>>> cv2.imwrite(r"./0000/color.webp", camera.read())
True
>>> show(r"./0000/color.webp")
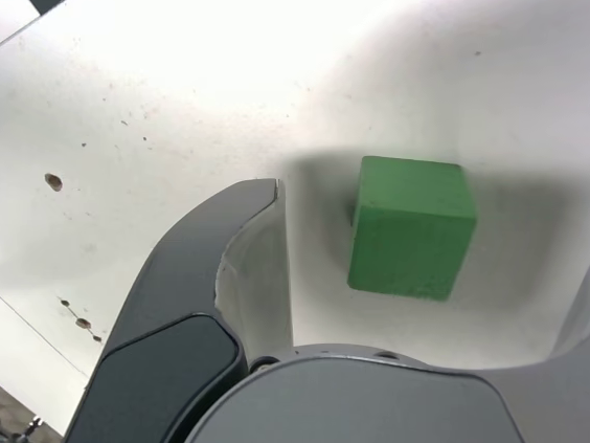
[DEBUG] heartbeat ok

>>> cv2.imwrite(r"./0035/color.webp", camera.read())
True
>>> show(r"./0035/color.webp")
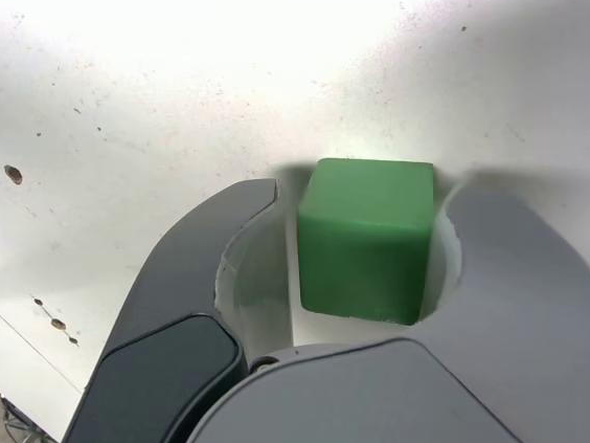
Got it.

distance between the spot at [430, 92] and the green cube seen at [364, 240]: 54 mm.
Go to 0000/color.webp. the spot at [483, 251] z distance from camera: 190 mm.
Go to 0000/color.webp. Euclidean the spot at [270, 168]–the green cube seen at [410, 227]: 74 mm.
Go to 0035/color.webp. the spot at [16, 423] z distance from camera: 2174 mm.
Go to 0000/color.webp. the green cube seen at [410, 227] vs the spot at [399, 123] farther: The spot at [399, 123].
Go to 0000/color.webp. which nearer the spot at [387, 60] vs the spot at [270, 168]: The spot at [387, 60].
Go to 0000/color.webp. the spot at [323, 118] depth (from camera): 165 mm.
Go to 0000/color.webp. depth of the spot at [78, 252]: 237 mm.
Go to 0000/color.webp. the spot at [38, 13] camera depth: 158 mm.
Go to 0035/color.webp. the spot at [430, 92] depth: 130 mm.
